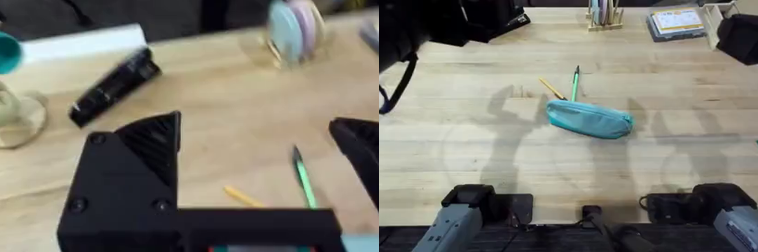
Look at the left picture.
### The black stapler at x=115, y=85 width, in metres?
Something like 0.051 metres.

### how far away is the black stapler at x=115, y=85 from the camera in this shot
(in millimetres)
About 588 millimetres.

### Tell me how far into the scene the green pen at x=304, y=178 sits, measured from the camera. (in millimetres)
Roughly 508 millimetres.

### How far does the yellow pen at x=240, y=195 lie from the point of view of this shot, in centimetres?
Depth: 49.5 centimetres.

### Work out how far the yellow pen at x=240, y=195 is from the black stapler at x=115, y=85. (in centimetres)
Estimated: 27.5 centimetres.

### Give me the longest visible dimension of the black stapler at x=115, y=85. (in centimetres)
Roughly 17.7 centimetres.

